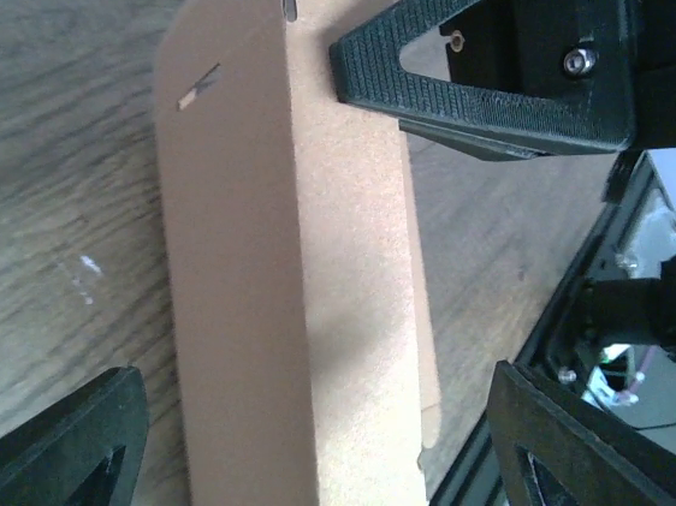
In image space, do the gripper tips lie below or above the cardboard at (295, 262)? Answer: In the picture, the gripper tips are below the cardboard at (295, 262).
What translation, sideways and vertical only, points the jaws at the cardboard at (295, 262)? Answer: 0.005 m to the left and 0.017 m up to line up with the cardboard at (295, 262).
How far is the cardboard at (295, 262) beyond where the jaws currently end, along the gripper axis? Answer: That'd be 0.024 m.
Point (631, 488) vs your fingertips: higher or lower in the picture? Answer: In the picture, point (631, 488) appears lower than the fingertips.
